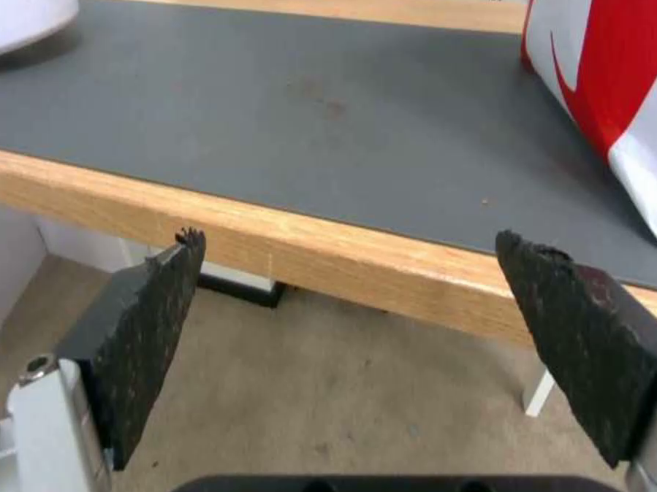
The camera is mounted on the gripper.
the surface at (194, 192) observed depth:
21.3 cm
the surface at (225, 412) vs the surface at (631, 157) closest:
The surface at (631, 157)
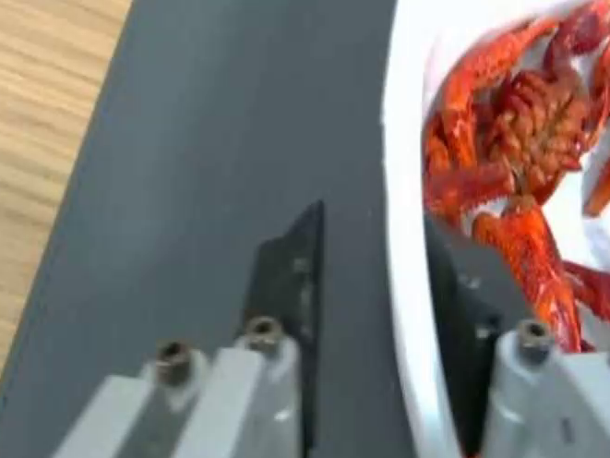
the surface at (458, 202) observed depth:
14.5 cm
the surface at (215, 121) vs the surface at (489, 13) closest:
The surface at (489, 13)
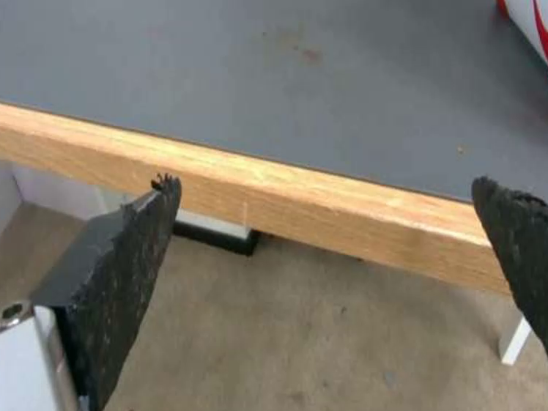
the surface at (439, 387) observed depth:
93.6 cm
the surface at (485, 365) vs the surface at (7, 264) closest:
The surface at (485, 365)
